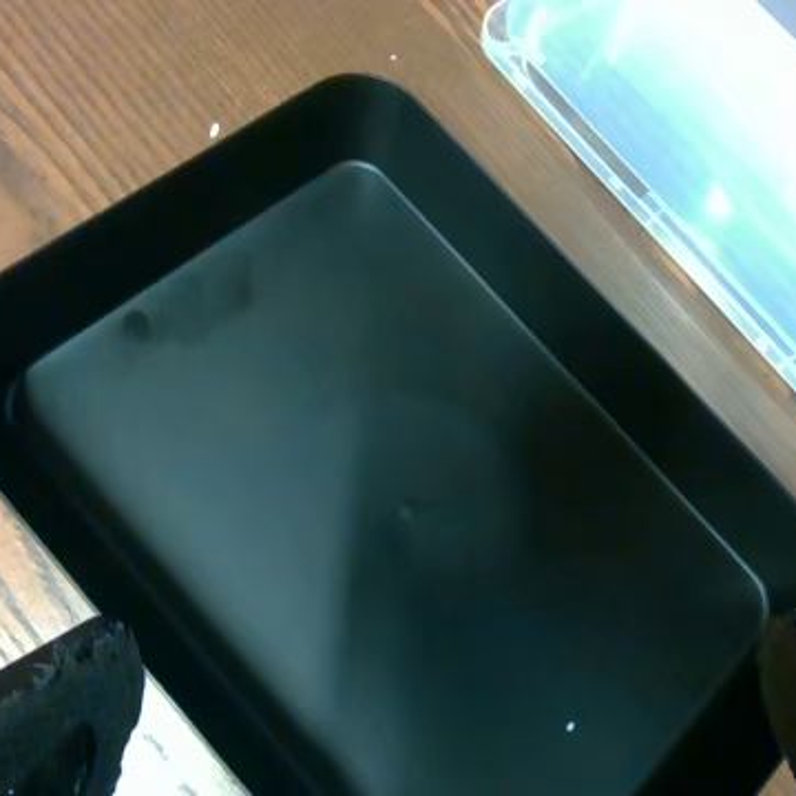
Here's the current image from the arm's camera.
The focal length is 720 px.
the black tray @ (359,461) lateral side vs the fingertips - left
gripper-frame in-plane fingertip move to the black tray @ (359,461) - 30mm to the left; 61mm down
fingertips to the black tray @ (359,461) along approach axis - 151mm
